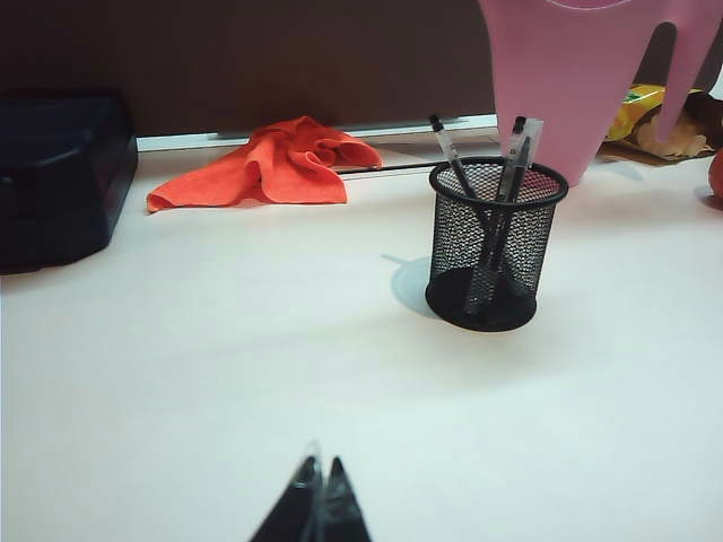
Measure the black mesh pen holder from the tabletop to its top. 0.098 m.
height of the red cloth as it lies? 0.044 m.
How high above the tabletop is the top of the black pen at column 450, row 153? 0.128 m.
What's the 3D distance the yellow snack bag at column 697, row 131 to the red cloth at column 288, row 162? 0.534 m.
